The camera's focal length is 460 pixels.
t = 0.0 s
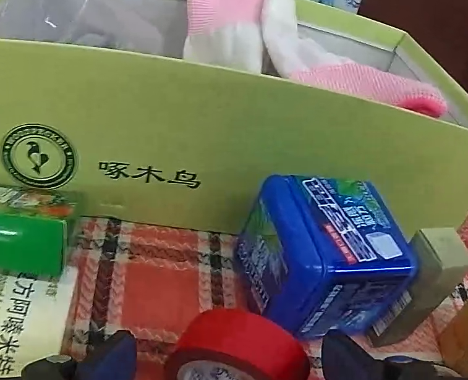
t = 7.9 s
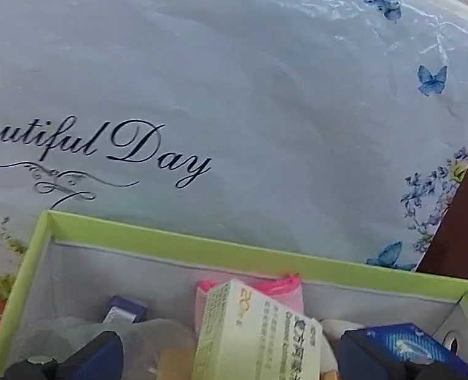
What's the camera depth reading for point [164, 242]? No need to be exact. That's 25 cm.
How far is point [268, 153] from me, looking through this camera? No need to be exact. 25 cm.
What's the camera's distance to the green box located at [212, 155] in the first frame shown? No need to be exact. 20 cm from the camera.
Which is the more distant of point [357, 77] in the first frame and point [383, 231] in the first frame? That would be point [357, 77] in the first frame.
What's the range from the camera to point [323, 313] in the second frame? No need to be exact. 28 cm from the camera.
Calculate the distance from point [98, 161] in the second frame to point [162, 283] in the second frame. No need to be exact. roughly 8 cm
